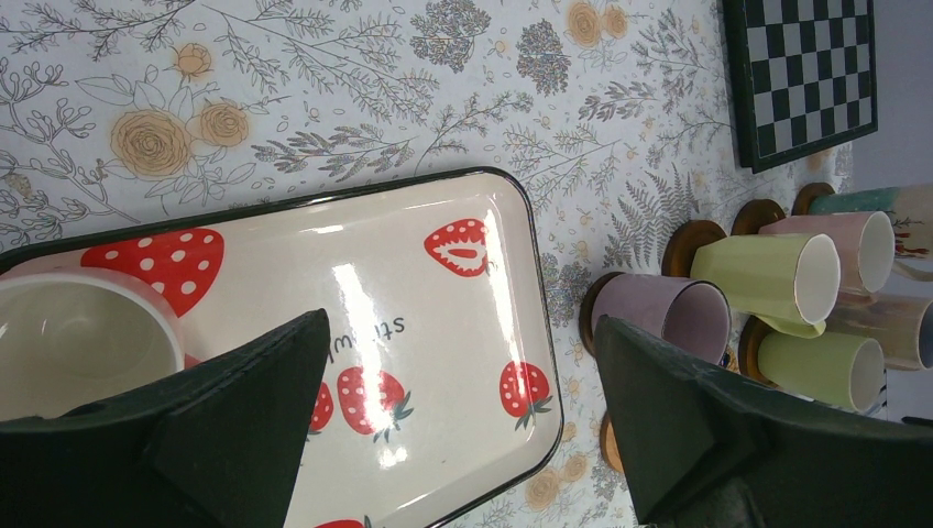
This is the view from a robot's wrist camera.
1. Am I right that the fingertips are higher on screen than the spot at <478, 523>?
Yes.
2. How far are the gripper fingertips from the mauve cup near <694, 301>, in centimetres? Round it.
33 centimetres.
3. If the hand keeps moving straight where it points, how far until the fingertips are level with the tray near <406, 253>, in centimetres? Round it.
15 centimetres.
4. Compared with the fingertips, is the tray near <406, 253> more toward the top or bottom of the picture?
Top.
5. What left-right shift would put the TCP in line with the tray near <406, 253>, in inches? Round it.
Left: 2 inches.
